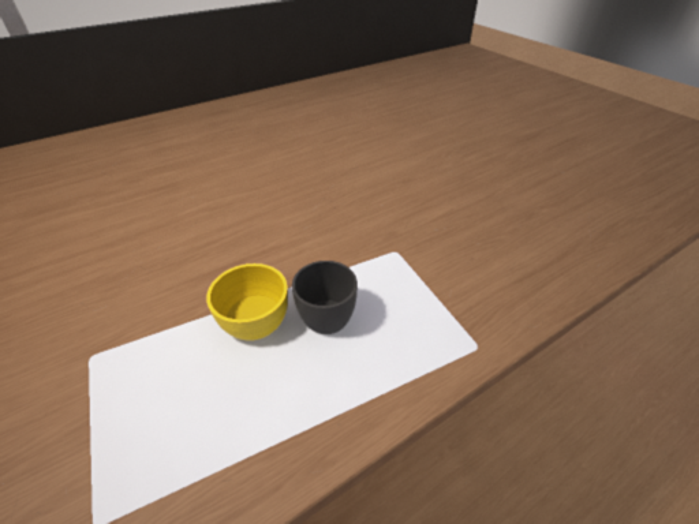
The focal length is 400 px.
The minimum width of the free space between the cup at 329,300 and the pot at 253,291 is 7 mm.
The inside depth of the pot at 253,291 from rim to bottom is 51 mm.
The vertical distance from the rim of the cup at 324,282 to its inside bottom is 67 mm.
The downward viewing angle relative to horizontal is 43°.
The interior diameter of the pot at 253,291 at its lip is 95 mm.
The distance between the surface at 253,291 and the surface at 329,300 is 112 mm.
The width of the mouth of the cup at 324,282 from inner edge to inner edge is 78 mm.
